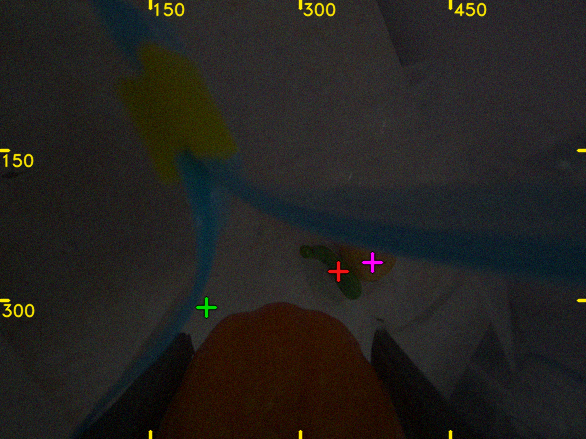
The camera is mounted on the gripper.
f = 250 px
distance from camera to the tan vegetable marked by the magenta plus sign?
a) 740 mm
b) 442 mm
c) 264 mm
c
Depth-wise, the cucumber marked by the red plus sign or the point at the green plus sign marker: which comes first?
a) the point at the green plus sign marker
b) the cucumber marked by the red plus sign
a
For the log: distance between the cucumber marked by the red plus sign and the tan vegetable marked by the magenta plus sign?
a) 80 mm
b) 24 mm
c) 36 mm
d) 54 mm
c
